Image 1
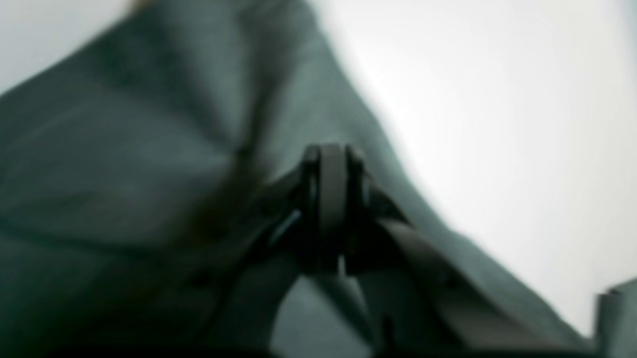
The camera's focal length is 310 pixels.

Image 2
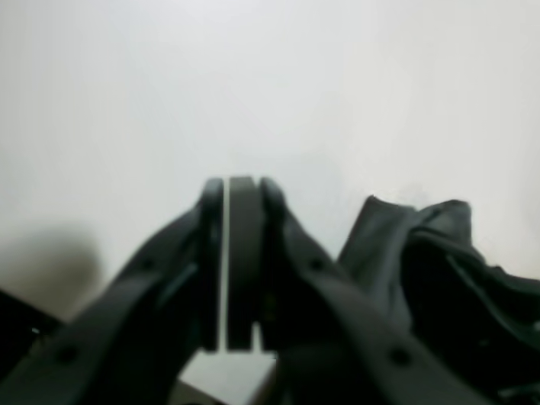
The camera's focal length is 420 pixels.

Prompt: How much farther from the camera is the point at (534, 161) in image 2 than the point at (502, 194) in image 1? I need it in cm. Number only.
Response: 8.5

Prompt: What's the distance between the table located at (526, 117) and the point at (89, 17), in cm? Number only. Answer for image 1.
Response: 31.2

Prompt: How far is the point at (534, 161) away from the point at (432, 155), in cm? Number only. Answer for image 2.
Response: 12.8

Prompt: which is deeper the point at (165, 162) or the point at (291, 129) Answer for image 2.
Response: point at (291, 129)

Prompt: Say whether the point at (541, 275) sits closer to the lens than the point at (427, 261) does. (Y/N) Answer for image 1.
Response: N.

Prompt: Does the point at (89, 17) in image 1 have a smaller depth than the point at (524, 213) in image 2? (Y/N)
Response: Y.

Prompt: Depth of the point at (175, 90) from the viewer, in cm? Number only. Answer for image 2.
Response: 15.4

